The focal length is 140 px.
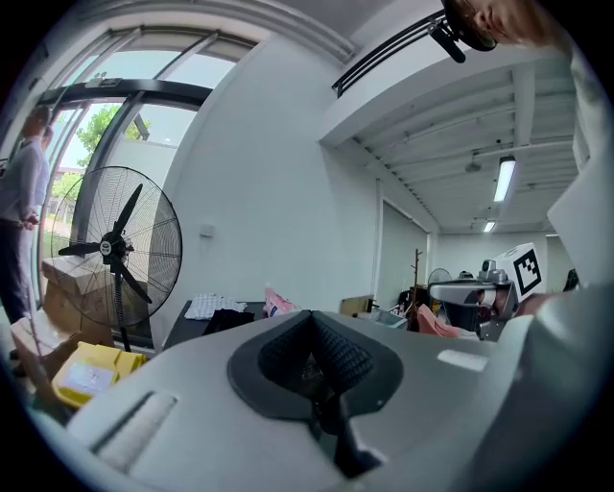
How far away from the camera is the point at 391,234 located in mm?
2483

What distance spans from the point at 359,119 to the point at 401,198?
1962 mm

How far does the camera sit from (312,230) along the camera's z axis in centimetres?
130.0

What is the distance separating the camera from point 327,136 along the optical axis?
4.200 ft

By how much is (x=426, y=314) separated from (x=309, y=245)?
5.860ft

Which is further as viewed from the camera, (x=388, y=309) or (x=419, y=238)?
(x=419, y=238)

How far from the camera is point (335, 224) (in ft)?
4.791

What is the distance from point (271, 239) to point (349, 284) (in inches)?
40.39

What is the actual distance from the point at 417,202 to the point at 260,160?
10.652ft

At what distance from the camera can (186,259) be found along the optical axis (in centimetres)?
77.3

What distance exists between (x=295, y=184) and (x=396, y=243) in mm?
2366

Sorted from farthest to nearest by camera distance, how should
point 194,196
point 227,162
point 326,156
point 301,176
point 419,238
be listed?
point 419,238 → point 326,156 → point 301,176 → point 227,162 → point 194,196

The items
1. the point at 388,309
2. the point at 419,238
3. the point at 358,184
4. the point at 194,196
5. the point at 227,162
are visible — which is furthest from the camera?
the point at 419,238

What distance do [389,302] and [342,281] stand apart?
175.2cm

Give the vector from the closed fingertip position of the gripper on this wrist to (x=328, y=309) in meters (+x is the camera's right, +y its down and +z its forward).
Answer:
(0.182, 0.639, 1.291)

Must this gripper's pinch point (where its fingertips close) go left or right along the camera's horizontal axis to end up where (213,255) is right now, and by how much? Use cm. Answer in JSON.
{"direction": "left", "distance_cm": 65.8}

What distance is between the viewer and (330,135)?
4.095ft

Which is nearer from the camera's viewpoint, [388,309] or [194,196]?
[194,196]

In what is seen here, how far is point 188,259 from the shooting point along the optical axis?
78.0 centimetres

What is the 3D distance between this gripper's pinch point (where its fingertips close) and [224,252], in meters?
0.997

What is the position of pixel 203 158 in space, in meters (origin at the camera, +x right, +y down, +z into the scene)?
(-0.750, -0.597, 0.803)

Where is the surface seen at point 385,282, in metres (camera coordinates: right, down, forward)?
(1.335, 0.721, 2.360)

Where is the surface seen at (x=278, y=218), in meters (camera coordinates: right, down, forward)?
(-0.249, -0.190, 1.127)

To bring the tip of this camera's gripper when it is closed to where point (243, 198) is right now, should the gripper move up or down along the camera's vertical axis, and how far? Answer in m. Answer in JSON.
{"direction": "up", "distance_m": 0.374}

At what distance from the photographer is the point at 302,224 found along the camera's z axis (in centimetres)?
124.4

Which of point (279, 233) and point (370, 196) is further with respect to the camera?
point (370, 196)

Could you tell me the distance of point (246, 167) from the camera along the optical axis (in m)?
0.974
